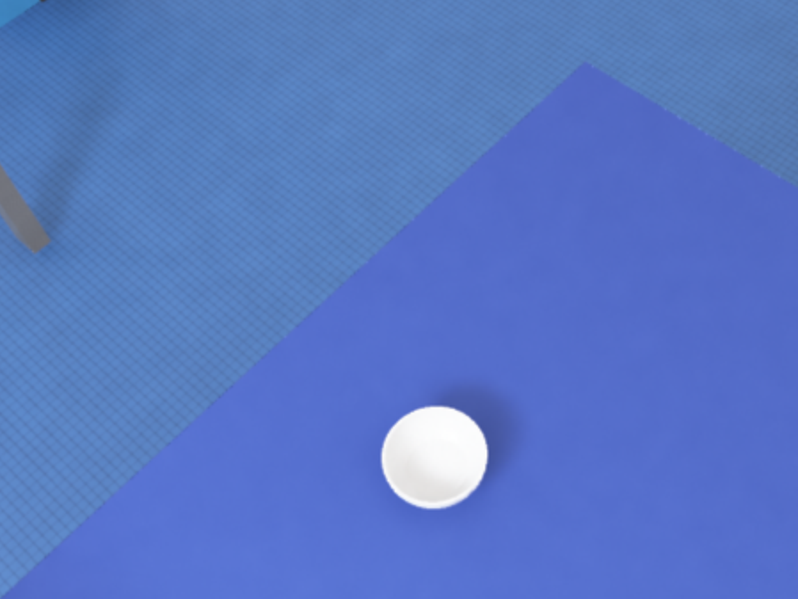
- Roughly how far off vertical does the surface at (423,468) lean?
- 90°
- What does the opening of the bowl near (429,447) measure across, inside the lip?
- 10 cm
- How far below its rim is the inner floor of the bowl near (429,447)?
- 3 cm
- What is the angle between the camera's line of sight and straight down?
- 32°
